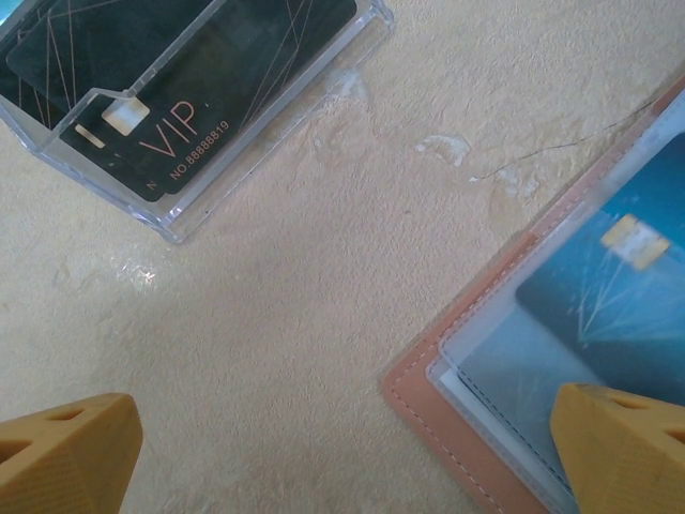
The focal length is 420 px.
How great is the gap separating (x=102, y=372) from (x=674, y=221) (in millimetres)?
171

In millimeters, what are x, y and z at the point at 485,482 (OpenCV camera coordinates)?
(36, 56, 101)

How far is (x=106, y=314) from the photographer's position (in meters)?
0.146

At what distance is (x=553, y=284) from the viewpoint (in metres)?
0.100

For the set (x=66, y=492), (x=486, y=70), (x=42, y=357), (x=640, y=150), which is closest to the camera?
(x=66, y=492)

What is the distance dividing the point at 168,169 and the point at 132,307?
50 millimetres

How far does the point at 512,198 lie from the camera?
0.376ft

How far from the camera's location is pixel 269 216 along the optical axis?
0.445ft

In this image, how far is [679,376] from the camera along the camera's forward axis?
3.39 inches

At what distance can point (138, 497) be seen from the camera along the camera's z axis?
127 millimetres

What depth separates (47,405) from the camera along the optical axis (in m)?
0.144

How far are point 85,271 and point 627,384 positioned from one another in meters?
0.170

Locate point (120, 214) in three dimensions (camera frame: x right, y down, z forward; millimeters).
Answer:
(-81, -15, 154)

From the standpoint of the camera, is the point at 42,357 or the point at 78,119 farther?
the point at 42,357

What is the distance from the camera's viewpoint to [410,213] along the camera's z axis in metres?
0.122

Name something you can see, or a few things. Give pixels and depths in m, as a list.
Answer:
- teal-blue credit card (615, 288): 0.094 m

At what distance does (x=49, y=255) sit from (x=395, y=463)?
147 mm

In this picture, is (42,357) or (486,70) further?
(42,357)
